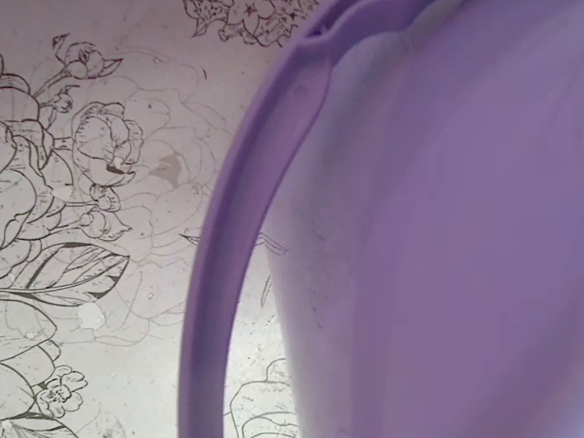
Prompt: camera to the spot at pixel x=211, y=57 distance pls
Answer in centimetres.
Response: Its depth is about 23.6 cm.

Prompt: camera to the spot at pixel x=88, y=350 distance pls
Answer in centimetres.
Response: Its depth is about 24.8 cm.

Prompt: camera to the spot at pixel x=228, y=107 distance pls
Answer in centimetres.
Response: Its depth is about 23.9 cm.

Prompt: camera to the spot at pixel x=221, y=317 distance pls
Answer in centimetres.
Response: Its depth is about 14.5 cm.

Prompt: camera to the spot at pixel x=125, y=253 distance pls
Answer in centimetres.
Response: Its depth is about 24.3 cm.

